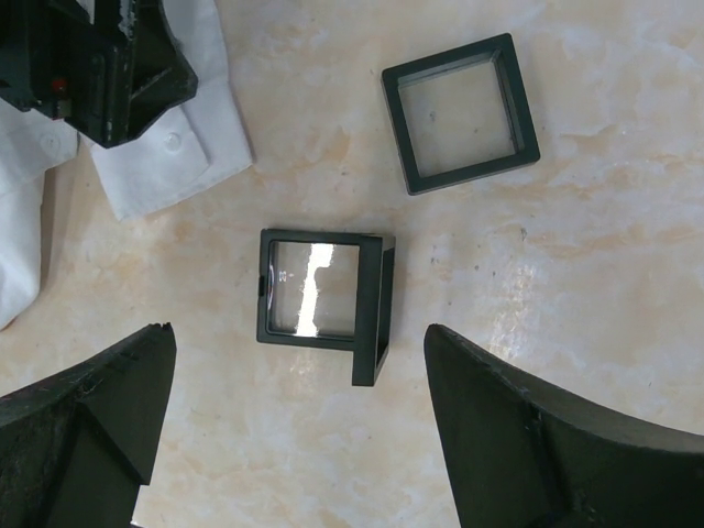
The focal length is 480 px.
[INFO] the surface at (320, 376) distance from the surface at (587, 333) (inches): 6.1
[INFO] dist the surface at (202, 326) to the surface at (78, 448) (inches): 8.9
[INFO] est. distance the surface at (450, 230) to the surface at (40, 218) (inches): 10.1
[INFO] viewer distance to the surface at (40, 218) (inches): 11.2
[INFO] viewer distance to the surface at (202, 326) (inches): 11.9
